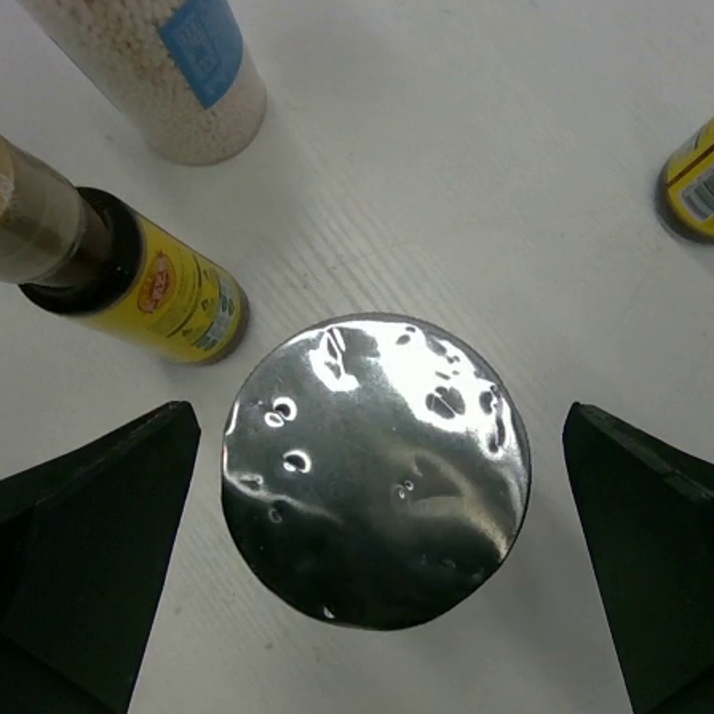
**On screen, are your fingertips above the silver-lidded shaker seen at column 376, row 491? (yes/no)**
Yes

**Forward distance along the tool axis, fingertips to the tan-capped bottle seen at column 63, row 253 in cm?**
About 2.3 cm

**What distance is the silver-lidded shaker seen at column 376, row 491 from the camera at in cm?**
About 10.8 cm

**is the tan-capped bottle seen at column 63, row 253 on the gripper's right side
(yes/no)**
No

